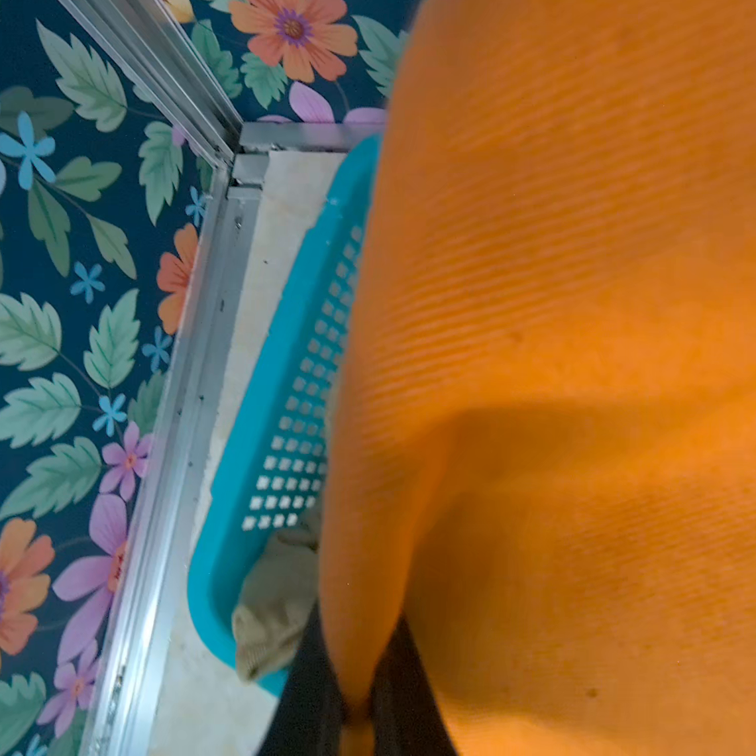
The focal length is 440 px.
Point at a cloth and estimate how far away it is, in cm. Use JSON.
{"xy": [279, 586], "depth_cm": 20.7}
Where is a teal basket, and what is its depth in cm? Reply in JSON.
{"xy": [271, 476], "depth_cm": 23.8}
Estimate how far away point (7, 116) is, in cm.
25.7
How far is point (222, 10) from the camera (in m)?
0.30
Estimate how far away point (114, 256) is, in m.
0.34
